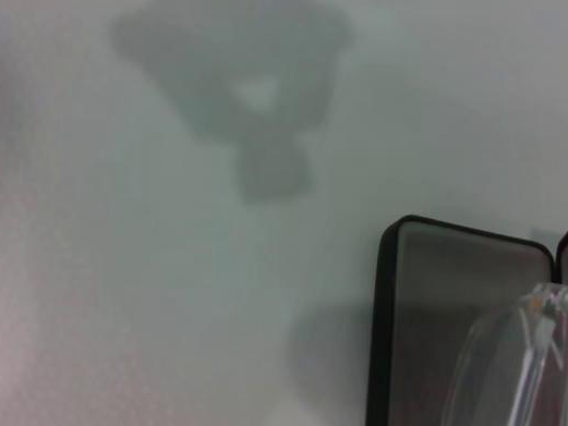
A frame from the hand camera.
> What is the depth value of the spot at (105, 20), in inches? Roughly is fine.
I'd estimate 9 in.
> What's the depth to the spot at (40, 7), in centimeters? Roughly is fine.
Looks like 22 cm.
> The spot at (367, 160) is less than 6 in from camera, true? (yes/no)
No
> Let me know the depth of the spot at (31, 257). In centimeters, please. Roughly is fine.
Estimated at 20 cm.
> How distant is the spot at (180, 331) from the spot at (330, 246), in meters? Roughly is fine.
That's roughly 0.06 m.
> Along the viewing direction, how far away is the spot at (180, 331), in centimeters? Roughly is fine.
The camera is 20 cm from the spot at (180, 331).
